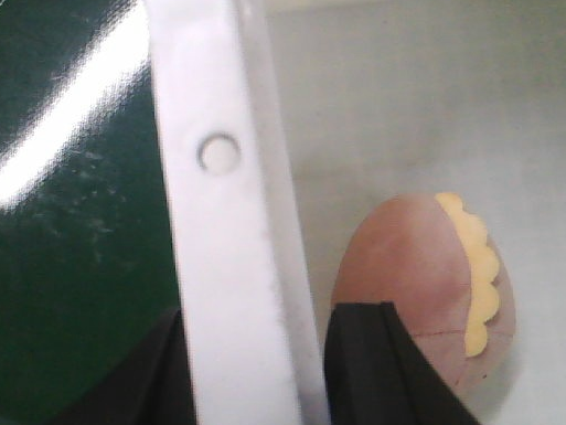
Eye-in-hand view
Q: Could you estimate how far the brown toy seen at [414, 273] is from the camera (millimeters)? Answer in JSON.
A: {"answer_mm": 219}
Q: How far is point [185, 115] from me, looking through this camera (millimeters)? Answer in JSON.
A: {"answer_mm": 75}
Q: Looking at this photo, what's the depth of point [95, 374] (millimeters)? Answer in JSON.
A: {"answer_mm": 284}
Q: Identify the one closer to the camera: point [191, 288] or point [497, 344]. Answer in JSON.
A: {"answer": "point [191, 288]"}
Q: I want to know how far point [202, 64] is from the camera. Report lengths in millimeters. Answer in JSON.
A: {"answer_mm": 75}
